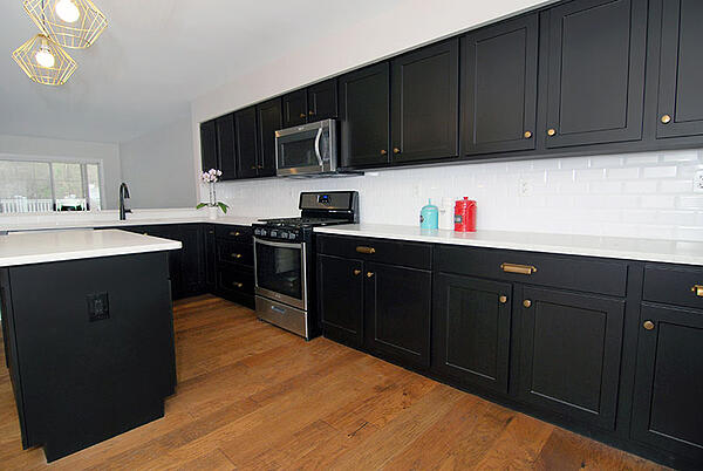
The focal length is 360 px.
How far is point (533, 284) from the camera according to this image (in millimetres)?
1773

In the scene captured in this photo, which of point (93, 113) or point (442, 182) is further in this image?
point (93, 113)

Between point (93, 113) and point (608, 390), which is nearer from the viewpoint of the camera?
point (608, 390)

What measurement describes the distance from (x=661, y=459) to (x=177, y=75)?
196 inches

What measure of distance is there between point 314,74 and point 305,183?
110cm

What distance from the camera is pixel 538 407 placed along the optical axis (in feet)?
5.99

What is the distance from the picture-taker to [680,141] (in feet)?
5.28

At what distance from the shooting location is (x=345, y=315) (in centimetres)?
272

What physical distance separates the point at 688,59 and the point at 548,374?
1526 mm

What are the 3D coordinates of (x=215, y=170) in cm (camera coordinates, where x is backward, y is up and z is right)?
(-452, 81, -170)

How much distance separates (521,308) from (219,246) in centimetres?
325

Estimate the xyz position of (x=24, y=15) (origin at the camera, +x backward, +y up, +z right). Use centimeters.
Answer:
(-287, 174, -259)

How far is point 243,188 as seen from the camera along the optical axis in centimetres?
474

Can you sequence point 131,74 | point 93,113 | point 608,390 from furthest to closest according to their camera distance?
point 93,113 > point 131,74 > point 608,390

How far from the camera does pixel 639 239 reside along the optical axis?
6.21ft

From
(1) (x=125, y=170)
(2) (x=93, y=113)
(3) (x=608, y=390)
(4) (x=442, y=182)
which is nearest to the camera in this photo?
(3) (x=608, y=390)

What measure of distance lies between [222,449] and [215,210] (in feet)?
11.2

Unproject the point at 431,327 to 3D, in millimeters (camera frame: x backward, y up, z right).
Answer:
(-2195, -557, 486)

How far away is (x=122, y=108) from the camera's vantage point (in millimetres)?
5309

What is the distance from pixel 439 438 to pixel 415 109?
1995 mm

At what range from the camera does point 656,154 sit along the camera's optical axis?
6.13 ft

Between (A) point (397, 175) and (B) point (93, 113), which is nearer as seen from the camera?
(A) point (397, 175)

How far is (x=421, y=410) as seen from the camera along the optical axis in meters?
1.95
